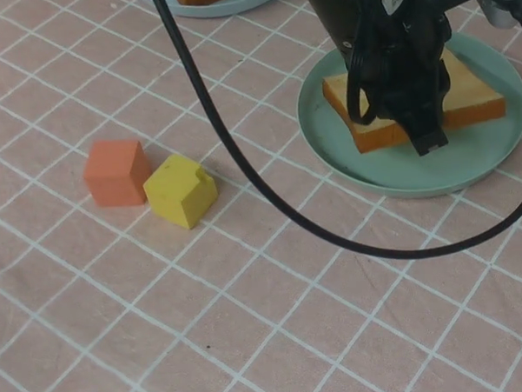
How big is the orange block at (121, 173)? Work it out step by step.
Real span ~ 4.9 cm
Opposite edges: (83, 173), (151, 173)
Apparent span = 151 - 83 = 68 px
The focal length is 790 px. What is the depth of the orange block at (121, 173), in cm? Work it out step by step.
Depth = focal length * real span / apparent span = 790 * 4.9 / 68 = 56.9 cm
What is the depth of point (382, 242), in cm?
57.3
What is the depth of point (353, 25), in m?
0.465
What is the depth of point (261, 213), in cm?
59.5
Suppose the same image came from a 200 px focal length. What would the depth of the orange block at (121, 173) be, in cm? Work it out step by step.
Depth = focal length * real span / apparent span = 200 * 4.9 / 68 = 14.4 cm
